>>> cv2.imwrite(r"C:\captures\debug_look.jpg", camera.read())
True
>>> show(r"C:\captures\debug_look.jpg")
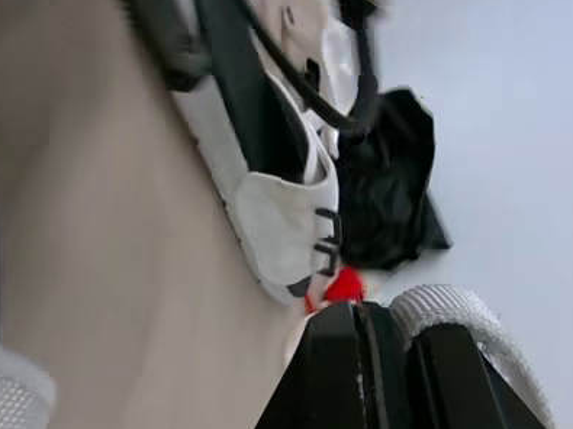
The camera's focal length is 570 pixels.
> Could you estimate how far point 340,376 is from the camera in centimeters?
6.5 centimeters from the camera.
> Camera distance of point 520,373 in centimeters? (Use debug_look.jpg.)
It's 8.1 centimeters away.
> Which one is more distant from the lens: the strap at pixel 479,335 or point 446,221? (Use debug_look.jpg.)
Point 446,221 is farther.
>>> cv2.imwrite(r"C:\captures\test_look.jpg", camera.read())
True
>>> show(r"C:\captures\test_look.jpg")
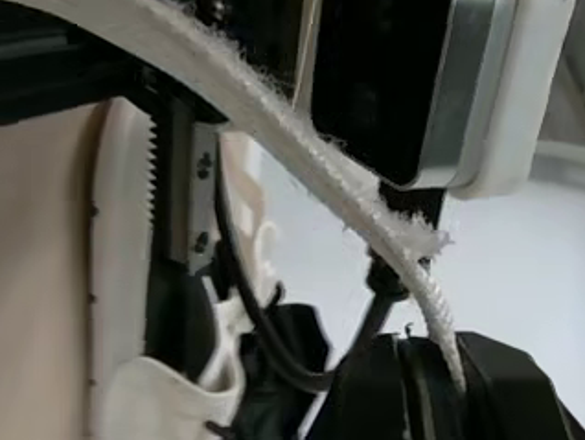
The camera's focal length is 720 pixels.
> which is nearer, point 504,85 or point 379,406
Point 379,406 sits closer.
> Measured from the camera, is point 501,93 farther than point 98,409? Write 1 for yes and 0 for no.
0
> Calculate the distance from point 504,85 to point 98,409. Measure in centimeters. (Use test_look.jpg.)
Approximately 25.9 centimeters.
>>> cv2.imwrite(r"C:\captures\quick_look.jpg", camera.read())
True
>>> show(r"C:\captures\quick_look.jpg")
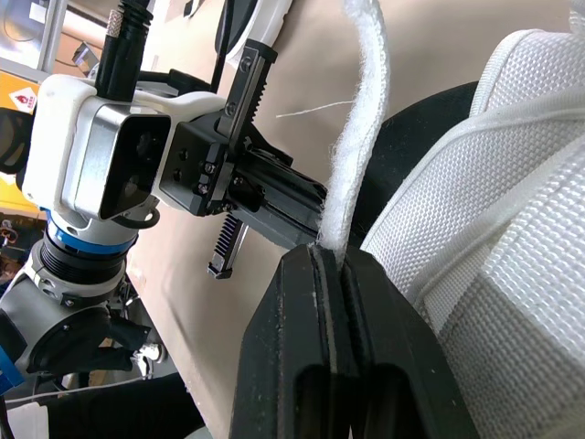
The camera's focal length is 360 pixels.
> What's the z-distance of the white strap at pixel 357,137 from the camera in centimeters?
Its depth is about 8.8 centimeters.
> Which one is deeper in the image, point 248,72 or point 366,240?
Point 248,72 is the farther one.
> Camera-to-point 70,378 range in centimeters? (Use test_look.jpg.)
Estimated at 31.7 centimeters.
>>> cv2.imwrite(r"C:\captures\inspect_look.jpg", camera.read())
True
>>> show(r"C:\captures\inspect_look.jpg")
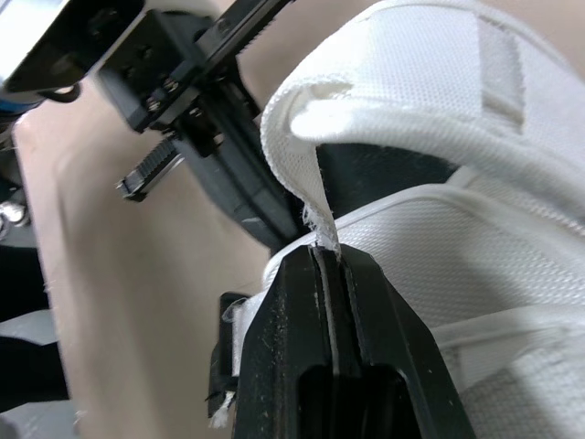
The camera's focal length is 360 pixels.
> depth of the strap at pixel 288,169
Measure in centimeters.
I'd estimate 7.5 centimeters.
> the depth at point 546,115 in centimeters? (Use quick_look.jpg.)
9.5 centimeters from the camera.
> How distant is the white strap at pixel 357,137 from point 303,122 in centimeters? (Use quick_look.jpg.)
15.9 centimeters
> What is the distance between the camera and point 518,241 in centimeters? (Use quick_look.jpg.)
7.1 centimeters from the camera.
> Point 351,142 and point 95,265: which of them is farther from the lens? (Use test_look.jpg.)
The more distant is point 95,265.
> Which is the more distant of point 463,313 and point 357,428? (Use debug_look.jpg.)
Point 463,313 sits farther back.
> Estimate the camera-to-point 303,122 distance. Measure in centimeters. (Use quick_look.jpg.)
I'd estimate 24.1 centimeters.
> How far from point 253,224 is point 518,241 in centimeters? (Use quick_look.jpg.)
Best guess: 12.2 centimeters.
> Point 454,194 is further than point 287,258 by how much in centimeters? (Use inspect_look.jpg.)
2.2 centimeters behind.
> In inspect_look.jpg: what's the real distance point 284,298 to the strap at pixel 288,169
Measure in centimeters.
approx 2.6 centimeters
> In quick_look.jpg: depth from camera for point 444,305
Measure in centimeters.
Around 8.7 centimeters.
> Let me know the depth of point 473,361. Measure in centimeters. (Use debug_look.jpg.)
Estimated at 6.8 centimeters.
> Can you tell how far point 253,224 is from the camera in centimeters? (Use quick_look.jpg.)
I'd estimate 17.5 centimeters.
